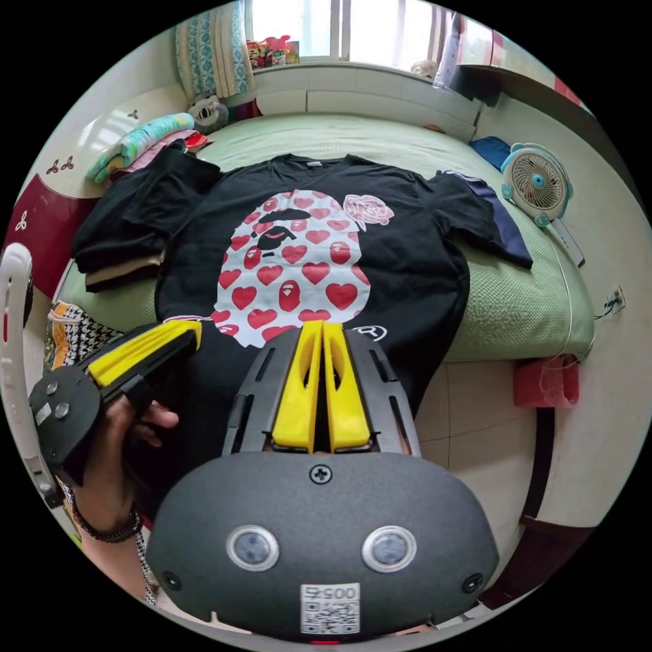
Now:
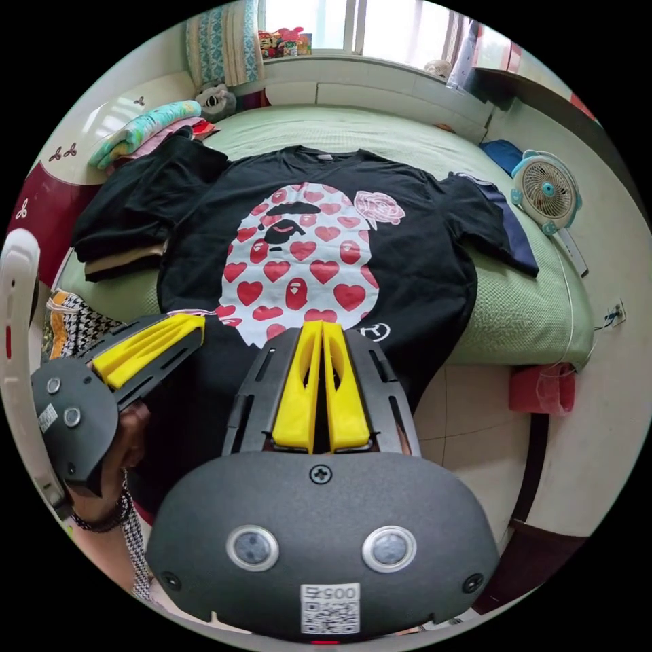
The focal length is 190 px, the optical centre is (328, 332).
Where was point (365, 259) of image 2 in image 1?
[355, 258]
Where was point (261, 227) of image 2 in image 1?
[253, 235]
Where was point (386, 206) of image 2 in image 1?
[375, 207]
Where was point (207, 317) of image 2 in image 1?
[203, 322]
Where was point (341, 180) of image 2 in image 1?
[330, 186]
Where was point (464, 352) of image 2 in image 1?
[462, 347]
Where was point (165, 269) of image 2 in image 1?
[163, 279]
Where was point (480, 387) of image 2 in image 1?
[483, 384]
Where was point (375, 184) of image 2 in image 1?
[363, 187]
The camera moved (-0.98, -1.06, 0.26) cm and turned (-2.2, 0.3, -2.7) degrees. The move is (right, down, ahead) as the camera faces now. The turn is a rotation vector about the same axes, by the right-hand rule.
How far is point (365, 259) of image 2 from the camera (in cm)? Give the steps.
Match in image 1: (355, 258)
Lens distortion: small
With the camera's turn undone = (355, 258) rotated by (2.2, -0.3, 2.7) degrees = (358, 251)
Disparity in y = 251 - 259 = -8 px, too small to triangulate
Depth by eye ≈ 26.4 cm
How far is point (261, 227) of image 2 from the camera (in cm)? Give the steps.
Match in image 1: (253, 235)
Lens distortion: too large to triangulate
Depth by eye ≈ 29.1 cm
